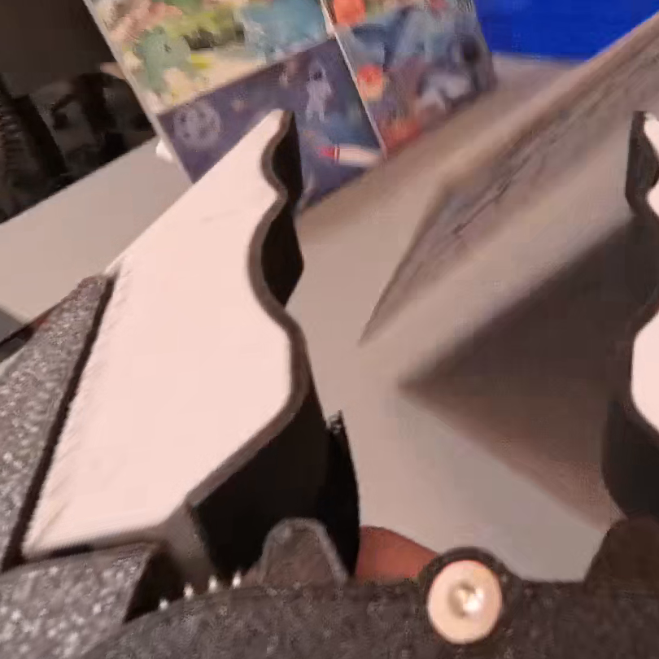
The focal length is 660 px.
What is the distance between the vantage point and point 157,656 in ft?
0.194

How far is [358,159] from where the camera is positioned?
519mm

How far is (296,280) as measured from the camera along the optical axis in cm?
11.2

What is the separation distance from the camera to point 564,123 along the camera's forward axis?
20.3cm

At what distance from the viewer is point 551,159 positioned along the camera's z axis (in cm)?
24.7

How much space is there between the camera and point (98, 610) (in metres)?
0.067

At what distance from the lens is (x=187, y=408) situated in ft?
0.263

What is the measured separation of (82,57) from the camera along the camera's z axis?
1.429ft

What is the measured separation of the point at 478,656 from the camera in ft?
0.189
